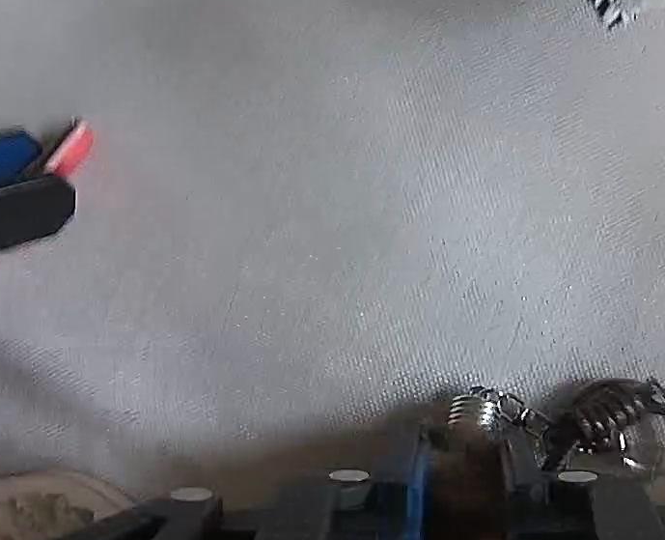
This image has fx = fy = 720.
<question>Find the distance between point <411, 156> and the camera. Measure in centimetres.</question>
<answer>18.1 centimetres.</answer>
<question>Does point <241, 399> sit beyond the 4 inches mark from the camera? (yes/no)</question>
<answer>Yes.</answer>
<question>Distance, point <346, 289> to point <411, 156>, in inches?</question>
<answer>1.5 inches.</answer>
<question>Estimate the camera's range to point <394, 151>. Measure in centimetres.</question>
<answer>18.2 centimetres.</answer>
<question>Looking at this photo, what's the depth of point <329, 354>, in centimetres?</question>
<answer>17.9 centimetres.</answer>
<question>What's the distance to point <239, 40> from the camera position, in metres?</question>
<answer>0.194 metres.</answer>
